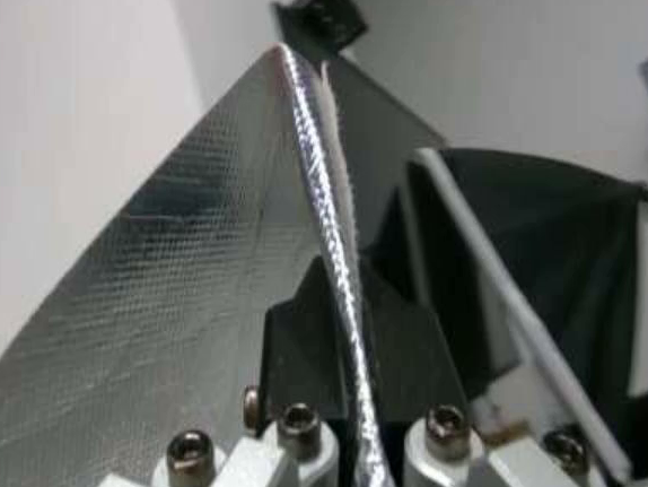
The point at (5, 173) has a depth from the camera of 1.41 metres.
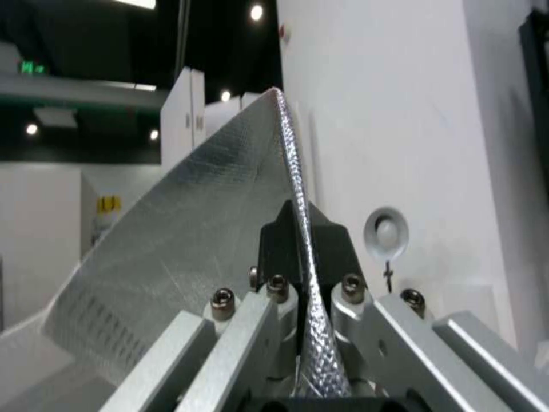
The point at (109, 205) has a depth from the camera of 3.79 metres.
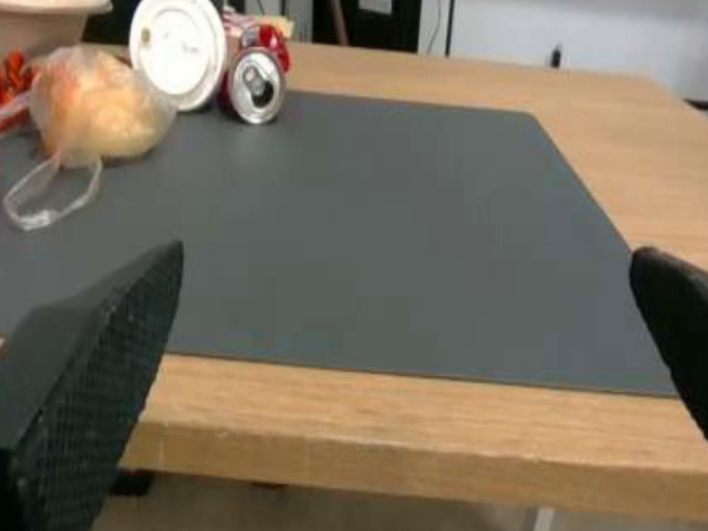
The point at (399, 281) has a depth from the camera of 0.31 metres.
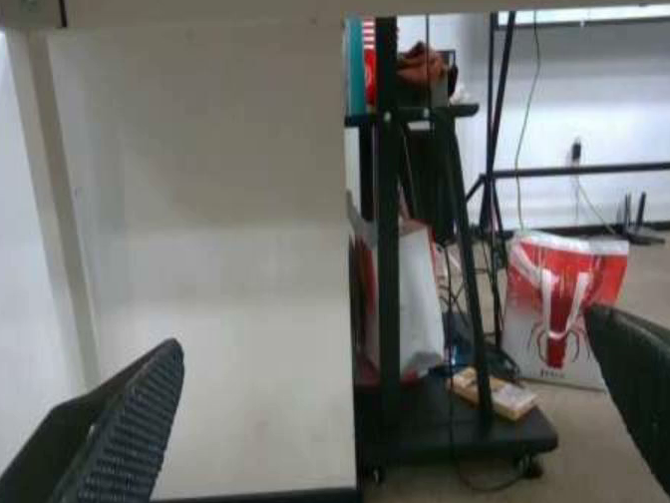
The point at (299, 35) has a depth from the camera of 0.79 metres.
